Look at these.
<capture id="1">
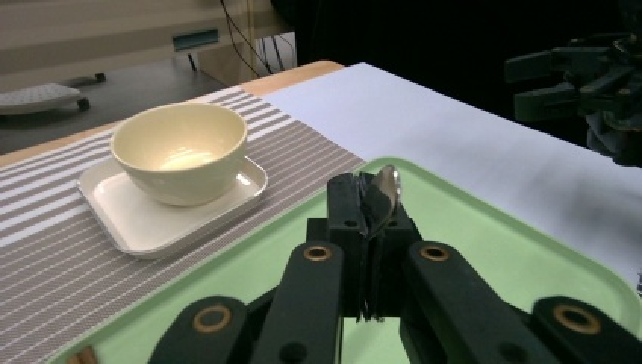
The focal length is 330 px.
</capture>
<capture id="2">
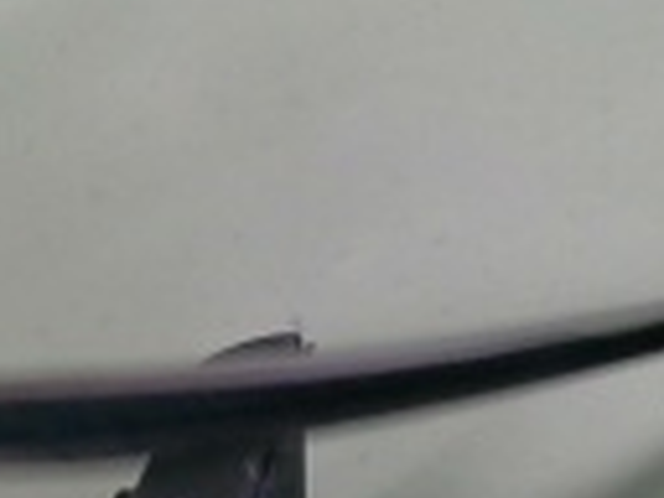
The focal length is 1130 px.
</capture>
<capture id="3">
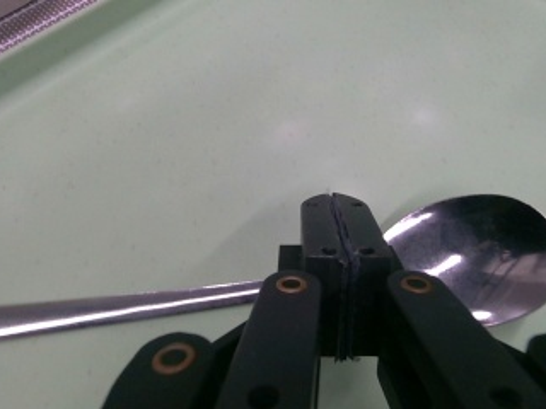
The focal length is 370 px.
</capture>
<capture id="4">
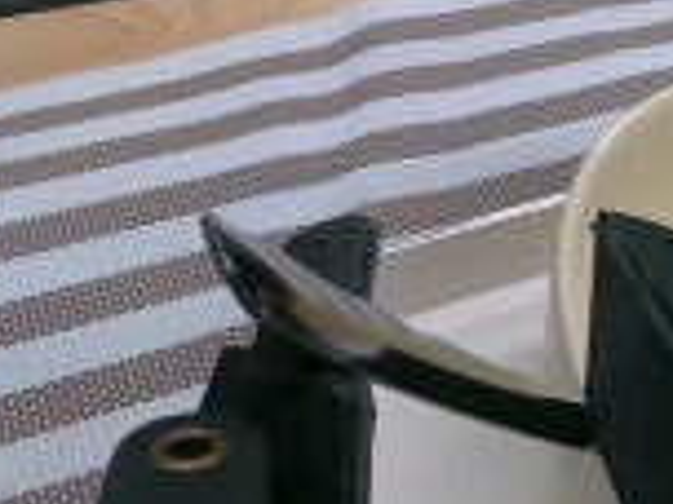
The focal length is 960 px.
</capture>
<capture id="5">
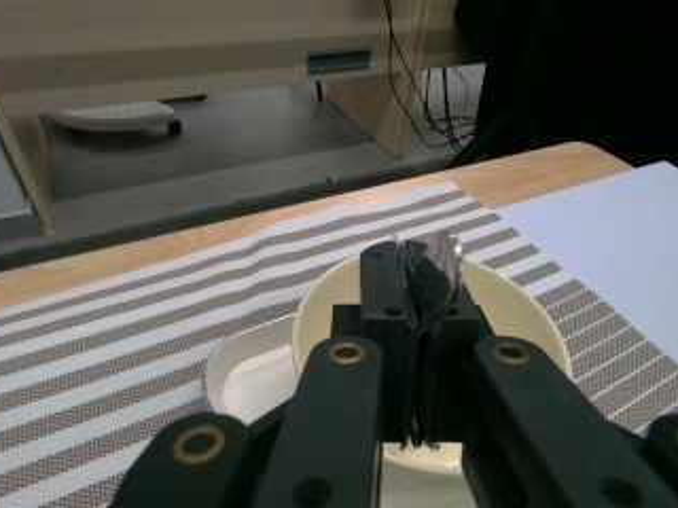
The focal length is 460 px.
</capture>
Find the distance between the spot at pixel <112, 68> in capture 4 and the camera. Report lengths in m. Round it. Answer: Approx. 0.28 m.
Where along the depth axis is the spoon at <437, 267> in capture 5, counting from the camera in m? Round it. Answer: Approx. 0.09 m.
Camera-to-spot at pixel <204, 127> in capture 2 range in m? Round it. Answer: Approx. 0.17 m.
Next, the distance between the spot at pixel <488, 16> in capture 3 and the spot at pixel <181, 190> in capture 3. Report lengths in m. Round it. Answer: Approx. 0.16 m.
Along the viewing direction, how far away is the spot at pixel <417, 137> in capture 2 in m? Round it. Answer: Approx. 0.17 m.
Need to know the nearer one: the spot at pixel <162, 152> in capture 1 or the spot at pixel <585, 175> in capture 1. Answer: The spot at pixel <162, 152> in capture 1.
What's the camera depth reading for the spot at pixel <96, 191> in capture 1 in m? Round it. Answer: Approx. 0.34 m.
